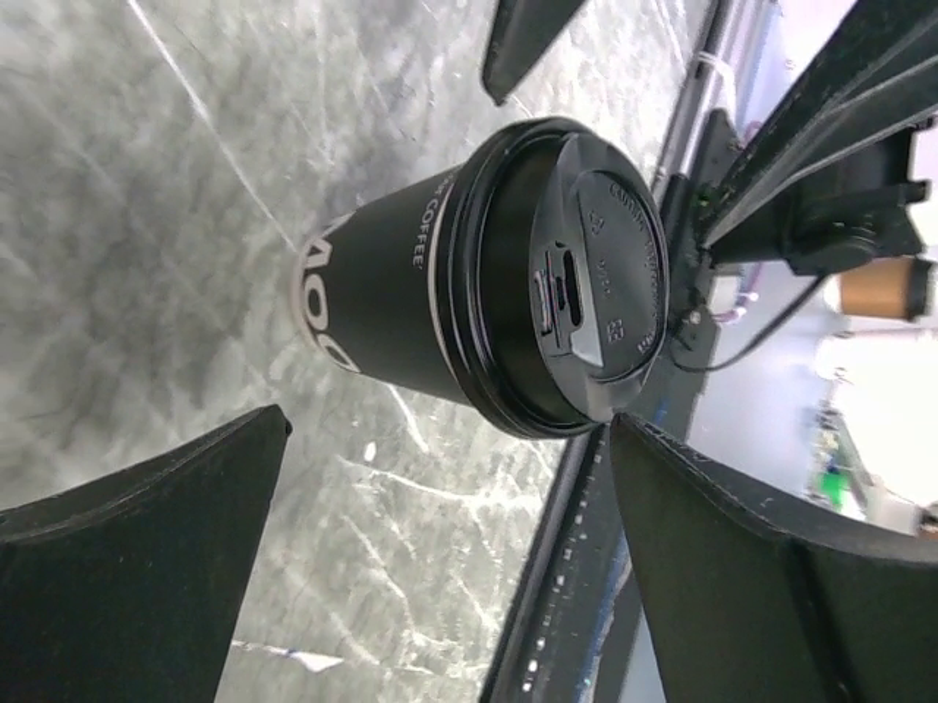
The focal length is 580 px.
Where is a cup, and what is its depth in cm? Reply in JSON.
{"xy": [500, 286], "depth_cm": 13.3}
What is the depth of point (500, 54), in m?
0.17
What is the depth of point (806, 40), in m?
0.59
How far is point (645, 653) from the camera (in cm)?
43.5
